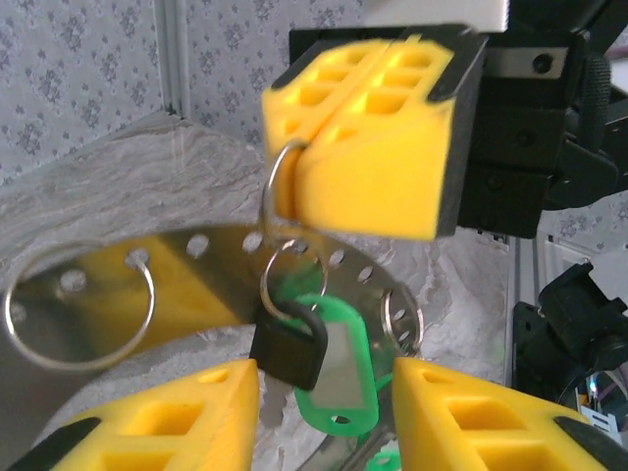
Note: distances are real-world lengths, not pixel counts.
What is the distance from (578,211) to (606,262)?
326 millimetres

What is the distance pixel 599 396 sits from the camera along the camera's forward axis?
0.457m

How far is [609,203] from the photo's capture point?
62.2 cm

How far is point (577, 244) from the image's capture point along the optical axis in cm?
67.7

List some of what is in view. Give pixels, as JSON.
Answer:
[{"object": "small split ring", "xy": [270, 186]}, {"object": "keyring", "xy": [265, 284]}, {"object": "green key", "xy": [340, 365]}]

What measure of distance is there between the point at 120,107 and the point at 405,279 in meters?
0.611

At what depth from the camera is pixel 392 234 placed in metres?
0.092

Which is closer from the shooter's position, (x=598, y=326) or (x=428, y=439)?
(x=428, y=439)

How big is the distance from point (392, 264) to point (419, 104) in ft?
1.614

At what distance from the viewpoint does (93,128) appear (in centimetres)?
68.4

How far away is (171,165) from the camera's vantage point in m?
0.652

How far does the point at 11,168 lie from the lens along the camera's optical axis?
22.53 inches

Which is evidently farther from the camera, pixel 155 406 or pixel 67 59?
pixel 67 59

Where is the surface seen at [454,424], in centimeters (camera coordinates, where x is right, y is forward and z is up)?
(2.2, 6.2, -3.0)

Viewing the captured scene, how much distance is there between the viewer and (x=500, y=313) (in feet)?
1.735

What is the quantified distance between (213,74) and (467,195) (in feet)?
2.510

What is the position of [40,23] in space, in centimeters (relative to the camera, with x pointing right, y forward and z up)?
(-39.3, 53.9, 30.1)

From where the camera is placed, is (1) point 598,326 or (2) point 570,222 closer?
(1) point 598,326
